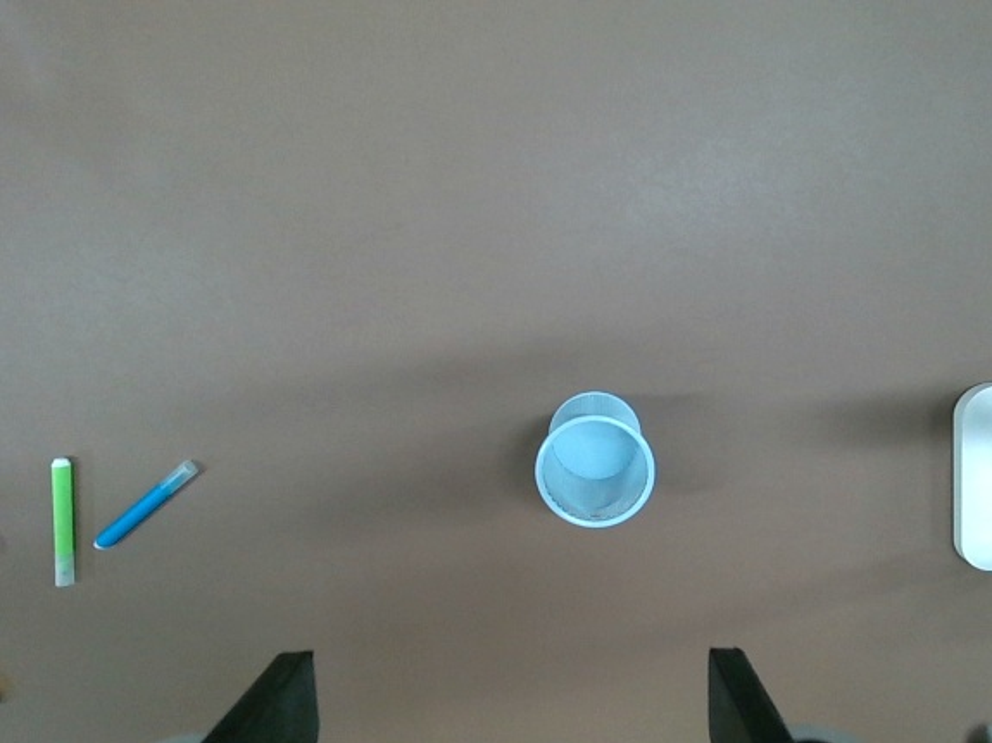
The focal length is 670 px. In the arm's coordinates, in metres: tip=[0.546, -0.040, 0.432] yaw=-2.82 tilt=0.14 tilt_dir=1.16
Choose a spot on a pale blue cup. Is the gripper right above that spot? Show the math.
Pale blue cup: at (596, 464)
Where the gripper would land: (583, 377)
Error right in the image ≈ 0.010 m
Error up in the image ≈ -0.078 m
Image right, in the arm's axes = (cos(yaw), sin(yaw)) = (cos(-2.82), sin(-2.82)) = (-0.949, -0.316)
Image up, in the arm's axes = (-sin(yaw), cos(yaw)) = (0.316, -0.949)
Move = error right · image right + error up · image up = 0.010 · (-0.949, -0.316) + (-0.078) · (0.316, -0.949) = (-0.034, 0.071) m
Goal = tip + move = (0.546, -0.040) + (-0.034, 0.071) = (0.512, 0.031) m
Distance to move = √((-0.034)² + 0.071²) = 0.079 m
Lined up (within 0.02 m)? 0.079 ≥ 0.02, so no
